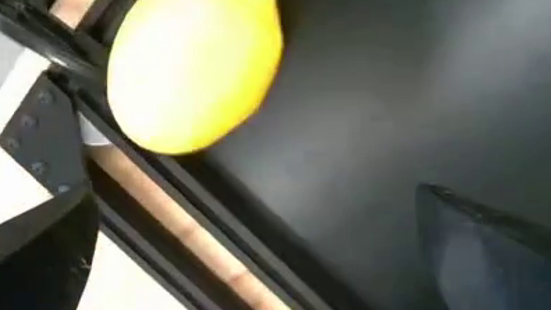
Seen from the camera, the spot at (169, 127) lies at a depth of 19.0 cm.
Measured from the camera, the spot at (355, 199) is 25.1 cm away.
Relative to the camera, the spot at (210, 216) sits at a depth of 24.9 cm.
